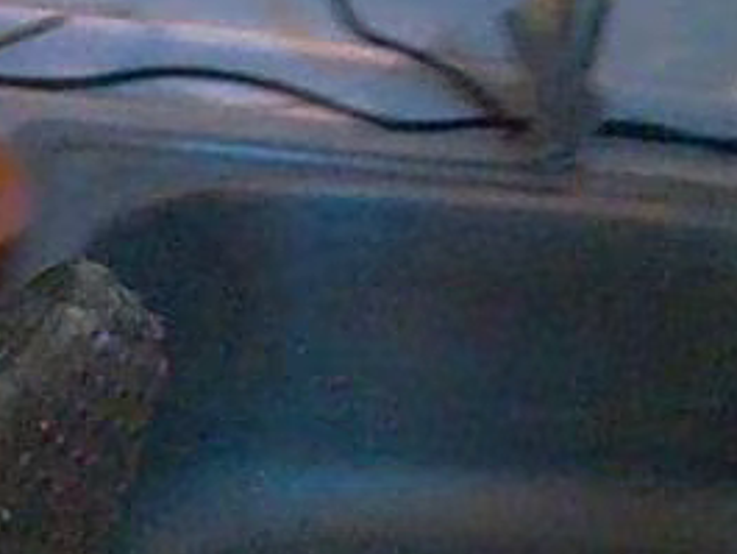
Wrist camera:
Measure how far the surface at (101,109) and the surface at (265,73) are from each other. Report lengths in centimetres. 8.1 centimetres.
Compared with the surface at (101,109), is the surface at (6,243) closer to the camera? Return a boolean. True
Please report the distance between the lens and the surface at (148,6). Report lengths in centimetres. 52.6 centimetres.
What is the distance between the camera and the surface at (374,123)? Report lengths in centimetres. 55.6 centimetres.
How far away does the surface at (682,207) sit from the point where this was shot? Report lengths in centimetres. 53.2 centimetres.
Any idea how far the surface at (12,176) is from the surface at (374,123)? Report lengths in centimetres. 20.8 centimetres.
